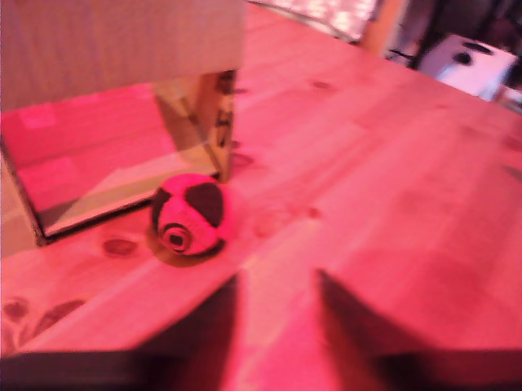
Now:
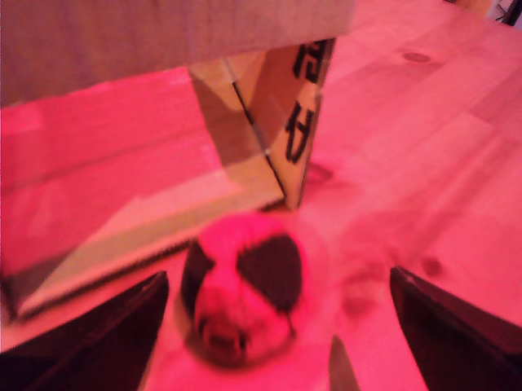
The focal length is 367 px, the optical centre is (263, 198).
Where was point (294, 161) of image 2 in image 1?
[222, 146]
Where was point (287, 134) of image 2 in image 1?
[216, 129]
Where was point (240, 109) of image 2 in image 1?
[186, 115]
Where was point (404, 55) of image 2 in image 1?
[312, 83]
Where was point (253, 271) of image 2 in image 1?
[193, 200]
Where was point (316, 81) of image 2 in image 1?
[228, 94]
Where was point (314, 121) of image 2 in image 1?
[230, 119]
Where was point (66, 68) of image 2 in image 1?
[94, 81]
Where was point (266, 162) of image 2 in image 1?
[204, 149]
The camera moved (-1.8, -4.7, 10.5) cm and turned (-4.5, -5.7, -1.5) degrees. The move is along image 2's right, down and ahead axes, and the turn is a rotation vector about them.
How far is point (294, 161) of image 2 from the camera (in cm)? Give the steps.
Match in image 1: (222, 146)
Lens distortion: small
Corrected for the turn = (222, 146) rotated by (4.5, 5.7, 1.5) degrees = (260, 116)
Parallax in y = 116 - 161 = -45 px
Pixels from centre = 116 - 198 = -82 px
Depth = (focal length * move down - pixels from centre * move ahead) / parallax = (367 * (-4.7) - (-82) * 10.5) / (-45) = (-1724.9 - (-861)) / (-45) = -863.9 / (-45) = 19.2 cm
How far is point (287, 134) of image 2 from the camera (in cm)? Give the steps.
Match in image 1: (216, 129)
Lens distortion: small
Corrected for the turn = (216, 129) rotated by (4.5, 5.7, 1.5) degrees = (254, 99)
Parallax in y = 99 - 134 = -35 px
Pixels from centre = 99 - 198 = -99 px
Depth = (focal length * move down - pixels from centre * move ahead) / parallax = (367 * (-4.7) - (-99) * 10.5) / (-35) = (-1724.9 - (-1039.5)) / (-35) = -685.4 / (-35) = 19.6 cm
